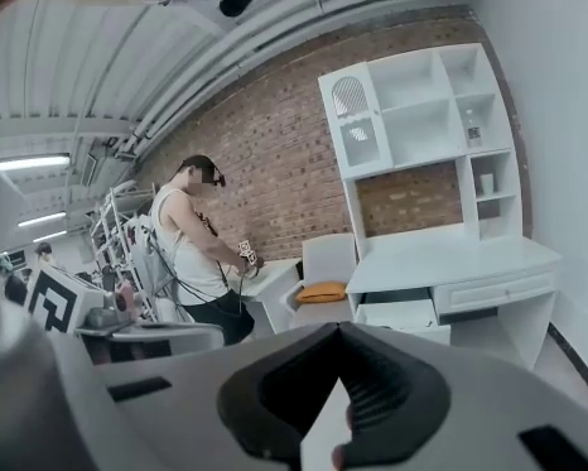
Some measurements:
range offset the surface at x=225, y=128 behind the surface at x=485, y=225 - 91.9 centimetres.
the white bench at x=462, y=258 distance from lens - 68.0 centimetres.
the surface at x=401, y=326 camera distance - 70.6 centimetres.
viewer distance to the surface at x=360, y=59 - 102.9 centimetres.
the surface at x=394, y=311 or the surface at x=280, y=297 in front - The surface at x=394, y=311.
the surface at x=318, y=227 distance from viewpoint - 151.2 centimetres.
